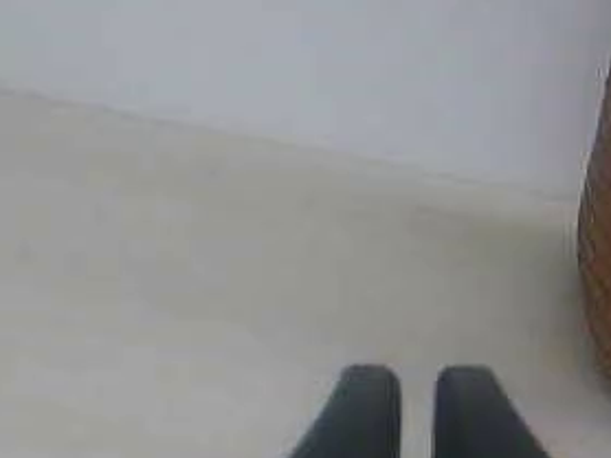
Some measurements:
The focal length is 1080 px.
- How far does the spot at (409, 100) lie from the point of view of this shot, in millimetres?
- 682 mm.
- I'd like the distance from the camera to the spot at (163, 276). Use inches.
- 21.7 in.
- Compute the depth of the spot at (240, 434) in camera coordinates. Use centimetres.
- 45.1 cm.
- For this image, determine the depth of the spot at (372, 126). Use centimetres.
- 69.7 cm.
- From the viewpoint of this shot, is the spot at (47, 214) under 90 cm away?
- Yes.
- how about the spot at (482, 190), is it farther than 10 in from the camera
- Yes.
